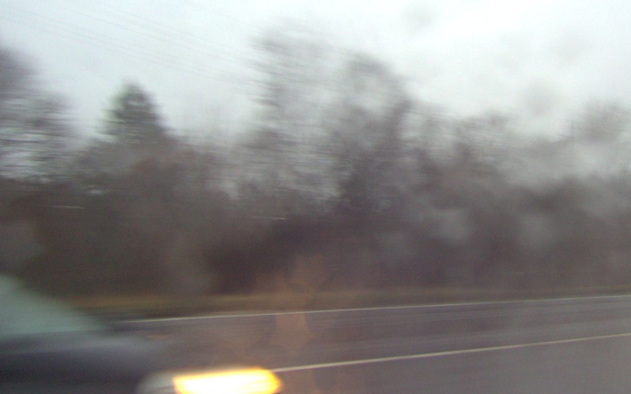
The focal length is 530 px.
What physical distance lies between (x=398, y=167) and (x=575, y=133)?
1858cm

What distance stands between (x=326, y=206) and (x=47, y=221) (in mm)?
8553

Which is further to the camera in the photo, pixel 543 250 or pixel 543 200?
pixel 543 200

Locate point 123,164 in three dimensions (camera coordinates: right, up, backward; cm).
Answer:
(-576, 90, -1717)

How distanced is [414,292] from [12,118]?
13151mm

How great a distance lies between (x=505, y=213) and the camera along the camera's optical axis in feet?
67.2

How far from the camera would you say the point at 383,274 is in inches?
680

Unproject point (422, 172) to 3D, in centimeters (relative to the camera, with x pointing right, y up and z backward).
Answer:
(429, 96, -2107)

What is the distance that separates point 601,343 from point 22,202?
47.4 ft

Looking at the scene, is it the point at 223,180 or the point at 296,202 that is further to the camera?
the point at 296,202

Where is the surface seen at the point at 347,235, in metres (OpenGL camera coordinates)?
(1.23, -1.40, -20.11)

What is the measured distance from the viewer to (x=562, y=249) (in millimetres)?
25944

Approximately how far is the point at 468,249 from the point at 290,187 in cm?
763

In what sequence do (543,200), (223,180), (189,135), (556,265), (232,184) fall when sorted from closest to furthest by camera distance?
(223,180), (189,135), (232,184), (556,265), (543,200)

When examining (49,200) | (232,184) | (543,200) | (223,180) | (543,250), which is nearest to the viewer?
(49,200)

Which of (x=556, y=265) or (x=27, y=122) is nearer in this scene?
(x=27, y=122)

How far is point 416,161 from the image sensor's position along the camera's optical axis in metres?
21.0

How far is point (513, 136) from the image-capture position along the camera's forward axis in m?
24.2

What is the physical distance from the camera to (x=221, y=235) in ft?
62.9

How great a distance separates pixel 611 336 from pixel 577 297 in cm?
562

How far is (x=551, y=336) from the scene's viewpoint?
24.5 ft

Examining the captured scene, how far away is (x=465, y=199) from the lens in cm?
2018

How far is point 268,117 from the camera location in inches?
993
